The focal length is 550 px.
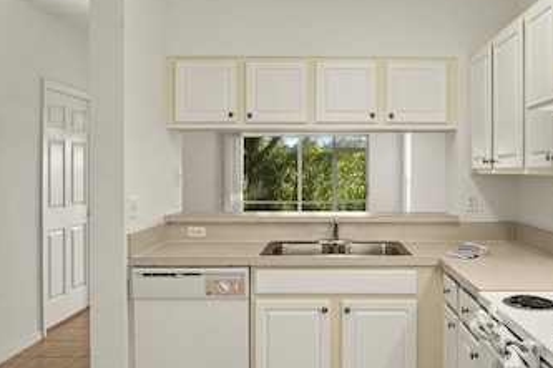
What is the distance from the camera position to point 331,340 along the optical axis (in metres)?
2.92

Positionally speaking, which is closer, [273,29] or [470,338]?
[470,338]

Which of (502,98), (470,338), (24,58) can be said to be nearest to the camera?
(470,338)

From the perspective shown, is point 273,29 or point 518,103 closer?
point 518,103

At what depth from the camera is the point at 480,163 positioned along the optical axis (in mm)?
3049

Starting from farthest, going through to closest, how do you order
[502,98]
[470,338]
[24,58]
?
1. [24,58]
2. [502,98]
3. [470,338]

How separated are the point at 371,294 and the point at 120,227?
1361 mm

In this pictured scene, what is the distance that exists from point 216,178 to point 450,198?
1.59m

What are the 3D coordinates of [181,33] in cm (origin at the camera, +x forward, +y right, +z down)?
(357, -59, -97)

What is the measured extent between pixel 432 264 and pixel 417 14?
5.34 feet

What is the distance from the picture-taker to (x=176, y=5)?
11.8ft

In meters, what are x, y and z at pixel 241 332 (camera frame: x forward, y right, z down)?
(2.98, -0.17, 0.79)

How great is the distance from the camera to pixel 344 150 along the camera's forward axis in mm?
3643

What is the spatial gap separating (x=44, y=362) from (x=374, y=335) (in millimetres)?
2459

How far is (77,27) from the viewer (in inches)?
196

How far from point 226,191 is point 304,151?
0.60 meters

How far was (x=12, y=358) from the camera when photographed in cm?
415

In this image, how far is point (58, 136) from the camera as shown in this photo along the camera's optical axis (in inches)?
190

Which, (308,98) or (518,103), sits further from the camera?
(308,98)

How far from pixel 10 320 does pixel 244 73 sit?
250cm

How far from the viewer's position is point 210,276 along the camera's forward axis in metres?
2.99

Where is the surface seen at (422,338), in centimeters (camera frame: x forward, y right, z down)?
(285, 78, 82)

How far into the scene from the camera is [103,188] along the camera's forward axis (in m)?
2.98
